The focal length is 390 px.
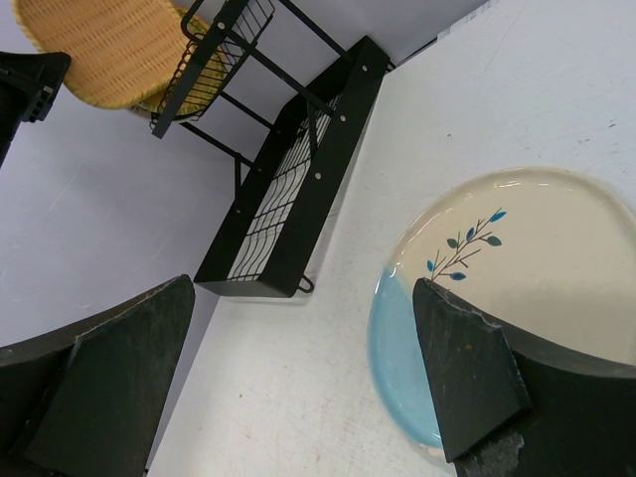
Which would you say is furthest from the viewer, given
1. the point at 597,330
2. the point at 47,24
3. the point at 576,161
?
the point at 47,24

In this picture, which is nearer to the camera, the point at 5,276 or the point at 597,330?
the point at 597,330

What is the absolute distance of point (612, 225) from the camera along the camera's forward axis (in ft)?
0.716

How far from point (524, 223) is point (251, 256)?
467 mm

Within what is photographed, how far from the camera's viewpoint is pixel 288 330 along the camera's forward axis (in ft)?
1.597

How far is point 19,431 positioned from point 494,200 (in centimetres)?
30.5

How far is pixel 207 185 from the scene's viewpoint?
80.7 cm

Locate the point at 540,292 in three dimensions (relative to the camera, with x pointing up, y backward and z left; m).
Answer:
(-0.030, -0.237, -0.136)

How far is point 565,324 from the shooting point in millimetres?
218

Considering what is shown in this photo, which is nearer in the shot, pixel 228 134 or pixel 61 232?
pixel 61 232

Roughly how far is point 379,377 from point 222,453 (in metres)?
0.293

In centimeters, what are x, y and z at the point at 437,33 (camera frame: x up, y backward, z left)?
(29.2, -53.5, -16.5)

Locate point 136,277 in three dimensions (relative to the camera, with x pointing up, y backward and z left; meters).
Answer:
(-0.063, -0.731, 0.343)

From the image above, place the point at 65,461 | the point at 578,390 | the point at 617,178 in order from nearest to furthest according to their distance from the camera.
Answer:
the point at 578,390
the point at 65,461
the point at 617,178

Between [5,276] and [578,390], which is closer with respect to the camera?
[578,390]

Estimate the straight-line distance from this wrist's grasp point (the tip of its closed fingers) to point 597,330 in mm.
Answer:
166

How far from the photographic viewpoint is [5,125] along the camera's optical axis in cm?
44.7

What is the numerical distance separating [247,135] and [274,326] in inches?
19.50

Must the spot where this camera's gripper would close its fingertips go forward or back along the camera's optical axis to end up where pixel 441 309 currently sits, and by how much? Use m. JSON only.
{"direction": "back", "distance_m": 0.033}

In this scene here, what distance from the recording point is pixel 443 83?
0.439 m

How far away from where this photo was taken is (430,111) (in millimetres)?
435

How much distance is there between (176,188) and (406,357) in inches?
24.54

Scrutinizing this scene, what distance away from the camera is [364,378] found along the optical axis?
0.342 metres

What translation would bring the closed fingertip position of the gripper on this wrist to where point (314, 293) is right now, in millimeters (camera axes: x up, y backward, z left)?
(-43, -325, -2)

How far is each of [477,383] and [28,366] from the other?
0.300 feet

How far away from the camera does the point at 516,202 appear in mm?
280

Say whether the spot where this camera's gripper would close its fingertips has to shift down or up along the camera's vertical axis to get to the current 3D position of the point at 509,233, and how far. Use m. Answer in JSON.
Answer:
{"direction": "up", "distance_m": 0.025}
